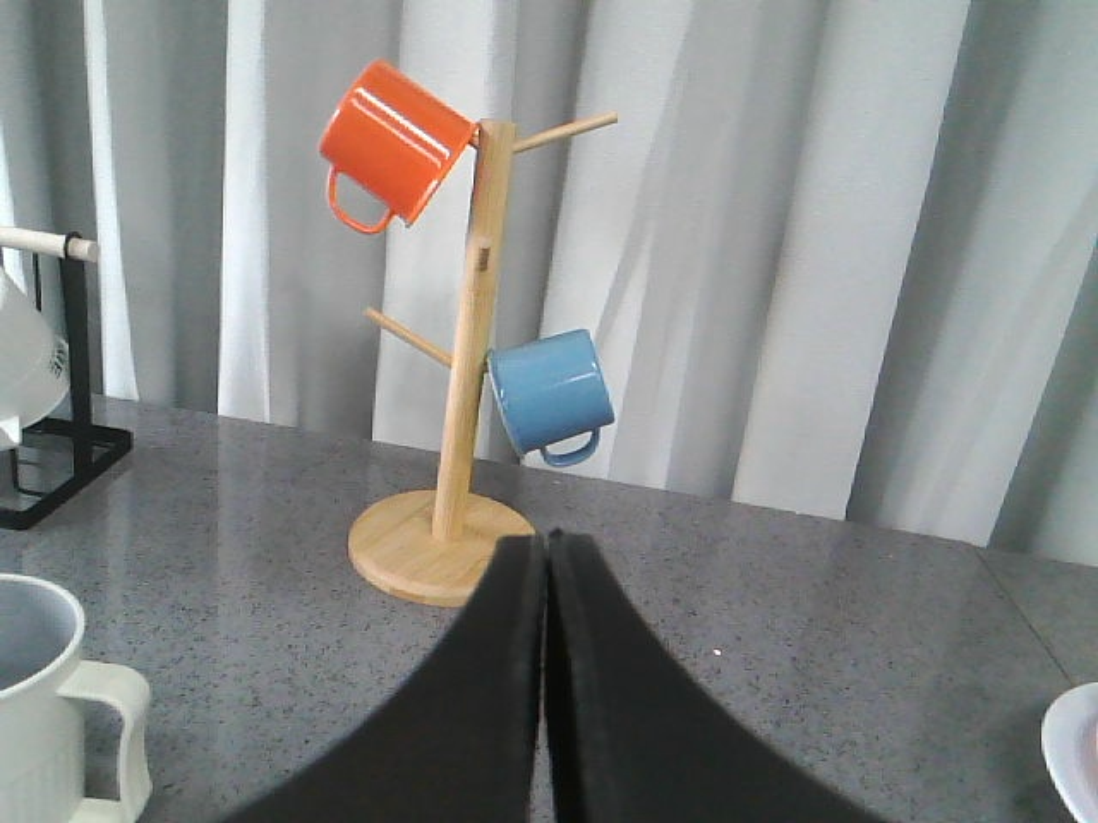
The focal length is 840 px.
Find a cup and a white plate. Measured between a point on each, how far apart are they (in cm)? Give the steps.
Cup: at (546, 381), depth ≈ 51.7 cm
White plate: at (1069, 729), depth ≈ 45.0 cm
Offset in the image plane ≈ 33.5 cm
Depth offset = 51.7 - 45.0 = 6.7 cm
Total distance = sqrt(offset in the image plane^2 + depth offset^2) = sqrt(33.5^2 + 6.7^2) = 34.2 cm
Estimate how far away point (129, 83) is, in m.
0.64
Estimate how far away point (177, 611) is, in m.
0.49
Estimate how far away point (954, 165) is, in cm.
62.0
